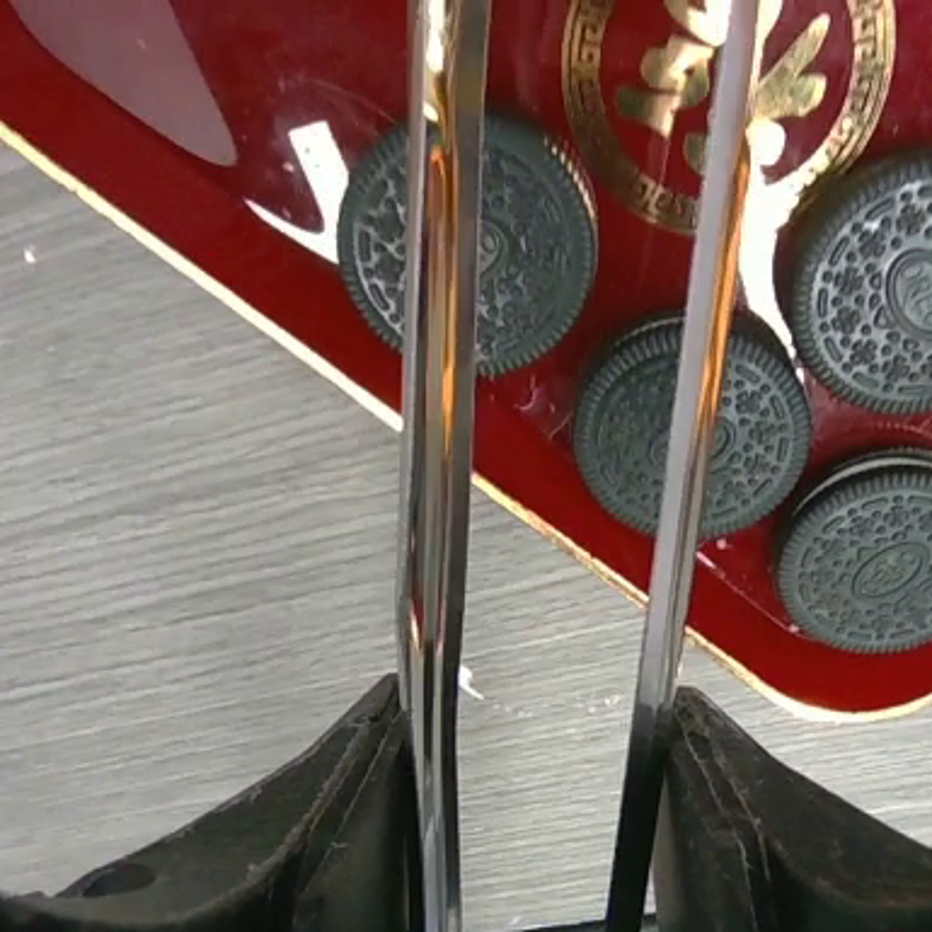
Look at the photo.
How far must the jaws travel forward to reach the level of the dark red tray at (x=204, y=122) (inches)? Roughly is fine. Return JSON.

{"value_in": 3}

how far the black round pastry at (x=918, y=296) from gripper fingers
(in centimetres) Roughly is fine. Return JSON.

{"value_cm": 10}

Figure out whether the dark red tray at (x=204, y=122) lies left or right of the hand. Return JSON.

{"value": "left"}

